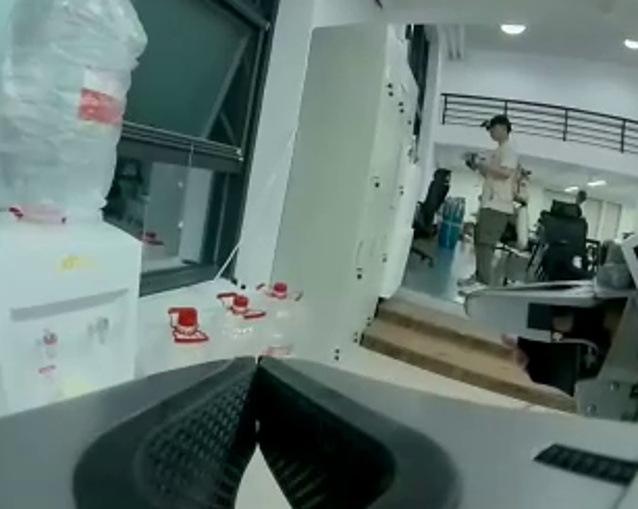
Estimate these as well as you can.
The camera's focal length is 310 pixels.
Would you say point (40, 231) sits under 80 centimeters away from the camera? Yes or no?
Yes.
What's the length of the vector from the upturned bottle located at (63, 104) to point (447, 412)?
Approximately 60.7 centimeters.
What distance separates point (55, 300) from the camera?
Close to 43.3 centimeters.
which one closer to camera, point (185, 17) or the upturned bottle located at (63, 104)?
The upturned bottle located at (63, 104) is closest.
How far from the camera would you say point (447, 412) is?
8.1 centimeters.
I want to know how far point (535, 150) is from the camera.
The depth is 606.0 centimeters.
